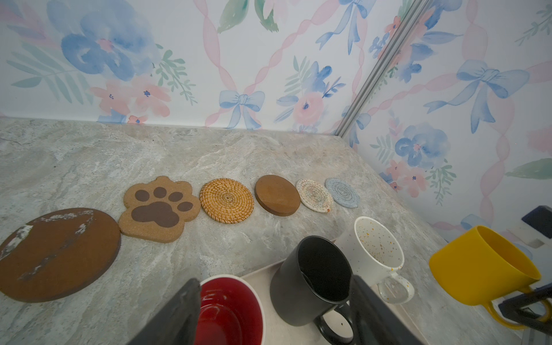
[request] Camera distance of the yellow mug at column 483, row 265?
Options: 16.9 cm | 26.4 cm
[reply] 26.4 cm
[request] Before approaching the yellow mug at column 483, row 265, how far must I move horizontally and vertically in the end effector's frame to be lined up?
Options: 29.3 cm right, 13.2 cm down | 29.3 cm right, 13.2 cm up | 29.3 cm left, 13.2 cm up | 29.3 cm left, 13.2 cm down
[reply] 29.3 cm right, 13.2 cm down
